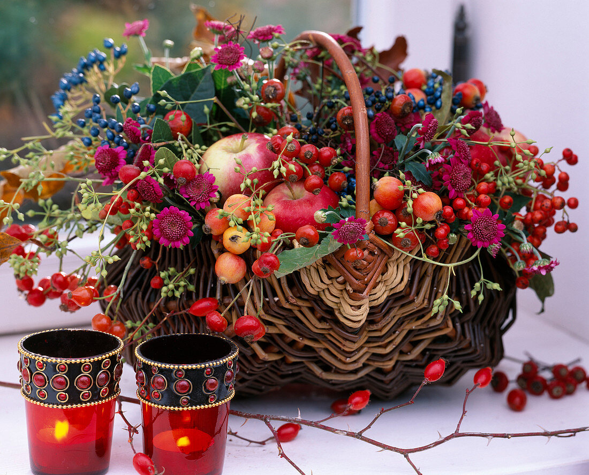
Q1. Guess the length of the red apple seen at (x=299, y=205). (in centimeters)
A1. 6.0

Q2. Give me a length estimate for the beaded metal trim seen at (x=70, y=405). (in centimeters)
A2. 7.0

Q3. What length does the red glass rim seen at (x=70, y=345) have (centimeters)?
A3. 8.3

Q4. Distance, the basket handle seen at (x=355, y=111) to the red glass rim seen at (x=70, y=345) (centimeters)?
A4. 29.3

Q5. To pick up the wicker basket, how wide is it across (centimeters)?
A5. 33.5

